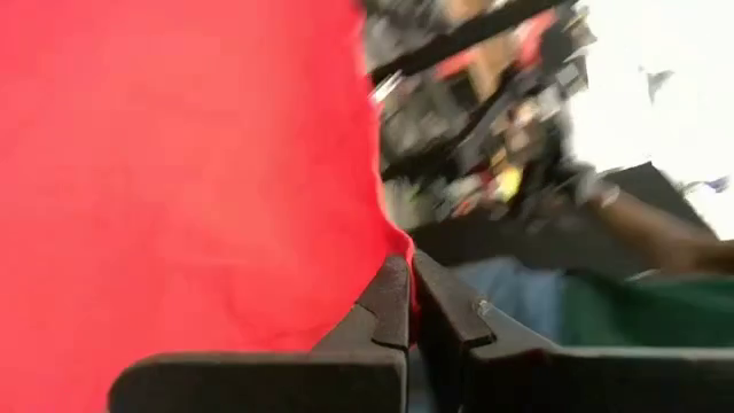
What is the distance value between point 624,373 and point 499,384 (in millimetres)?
15

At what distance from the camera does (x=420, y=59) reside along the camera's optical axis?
66.3cm

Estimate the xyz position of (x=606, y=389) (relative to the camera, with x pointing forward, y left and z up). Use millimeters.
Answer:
(35, -23, -17)

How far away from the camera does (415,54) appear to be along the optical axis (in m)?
0.663

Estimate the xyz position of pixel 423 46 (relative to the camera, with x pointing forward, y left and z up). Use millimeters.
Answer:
(654, -95, 290)

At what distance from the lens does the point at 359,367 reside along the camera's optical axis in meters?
0.035

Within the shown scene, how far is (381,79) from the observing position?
2.260 ft

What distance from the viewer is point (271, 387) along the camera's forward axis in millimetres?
36

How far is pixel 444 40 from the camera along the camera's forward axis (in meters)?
0.644

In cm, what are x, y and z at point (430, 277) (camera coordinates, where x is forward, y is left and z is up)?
(8.6, -1.4, -1.5)

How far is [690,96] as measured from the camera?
7.275 feet

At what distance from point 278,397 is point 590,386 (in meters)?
0.030

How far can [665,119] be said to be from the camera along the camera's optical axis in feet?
7.394

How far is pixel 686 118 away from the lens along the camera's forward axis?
2219 mm

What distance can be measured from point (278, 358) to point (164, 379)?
0.45 inches

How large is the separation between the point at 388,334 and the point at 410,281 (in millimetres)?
24
